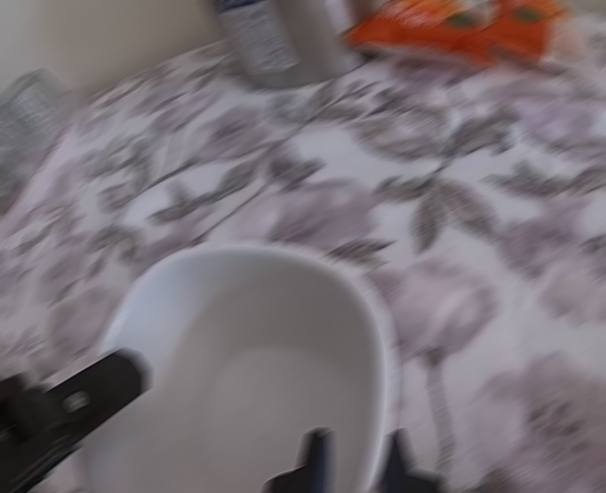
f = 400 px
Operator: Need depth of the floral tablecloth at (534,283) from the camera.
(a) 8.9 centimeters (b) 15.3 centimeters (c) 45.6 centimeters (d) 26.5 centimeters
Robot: b
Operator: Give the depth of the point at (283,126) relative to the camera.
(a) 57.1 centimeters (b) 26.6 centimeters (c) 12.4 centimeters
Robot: b
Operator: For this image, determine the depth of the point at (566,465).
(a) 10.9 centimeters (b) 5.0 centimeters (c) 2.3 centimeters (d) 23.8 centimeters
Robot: a
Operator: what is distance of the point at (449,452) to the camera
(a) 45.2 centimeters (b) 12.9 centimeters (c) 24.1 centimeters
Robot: b
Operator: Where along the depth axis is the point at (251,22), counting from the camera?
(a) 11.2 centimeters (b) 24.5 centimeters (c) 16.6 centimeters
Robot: b
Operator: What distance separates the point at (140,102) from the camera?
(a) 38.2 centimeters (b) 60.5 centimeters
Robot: a
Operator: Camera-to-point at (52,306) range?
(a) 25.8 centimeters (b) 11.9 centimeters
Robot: a
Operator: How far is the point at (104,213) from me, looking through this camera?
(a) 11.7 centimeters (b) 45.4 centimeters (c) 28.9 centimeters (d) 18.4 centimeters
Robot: c
